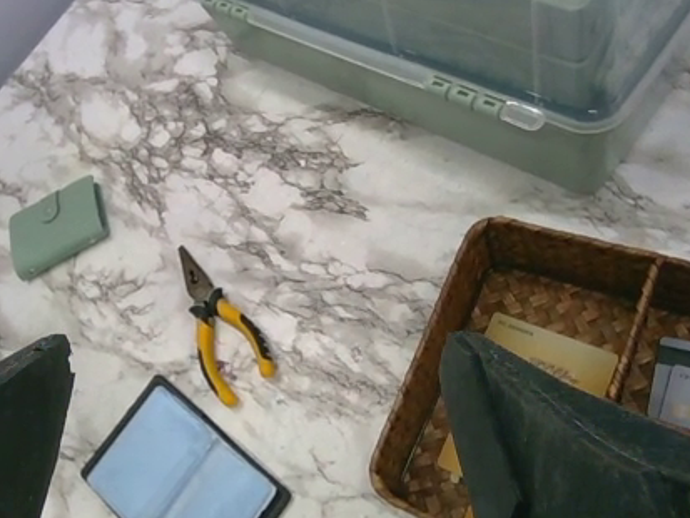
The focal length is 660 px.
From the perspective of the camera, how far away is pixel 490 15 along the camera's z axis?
38.1 cm

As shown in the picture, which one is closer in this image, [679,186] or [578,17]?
[578,17]

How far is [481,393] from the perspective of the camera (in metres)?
0.13

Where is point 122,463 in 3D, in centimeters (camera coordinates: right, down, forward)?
(-17.9, 16.5, 51.2)

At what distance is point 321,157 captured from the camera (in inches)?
23.38

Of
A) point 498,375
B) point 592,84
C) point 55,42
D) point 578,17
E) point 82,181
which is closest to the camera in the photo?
point 498,375

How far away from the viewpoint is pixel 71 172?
689 mm

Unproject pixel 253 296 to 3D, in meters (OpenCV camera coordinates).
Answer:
(-0.078, 0.032, 0.552)

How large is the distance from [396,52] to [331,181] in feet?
0.47

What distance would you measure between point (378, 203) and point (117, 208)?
27.2 cm

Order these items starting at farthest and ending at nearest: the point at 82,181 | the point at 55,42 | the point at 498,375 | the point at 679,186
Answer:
the point at 55,42
the point at 82,181
the point at 679,186
the point at 498,375

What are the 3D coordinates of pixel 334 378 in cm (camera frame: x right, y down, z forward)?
(-0.8, 9.1, 50.0)

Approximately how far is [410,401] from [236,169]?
305mm

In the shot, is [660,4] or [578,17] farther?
[660,4]

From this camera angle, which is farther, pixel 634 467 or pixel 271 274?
pixel 271 274

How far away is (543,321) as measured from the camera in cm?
46.9

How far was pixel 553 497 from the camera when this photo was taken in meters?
0.10

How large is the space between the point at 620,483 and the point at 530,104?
14.47 inches

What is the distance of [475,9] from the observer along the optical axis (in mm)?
384

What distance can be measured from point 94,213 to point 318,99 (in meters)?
0.25

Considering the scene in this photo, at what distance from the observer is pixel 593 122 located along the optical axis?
398 mm

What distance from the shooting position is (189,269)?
1.889 ft

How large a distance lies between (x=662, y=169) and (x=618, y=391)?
0.20 metres
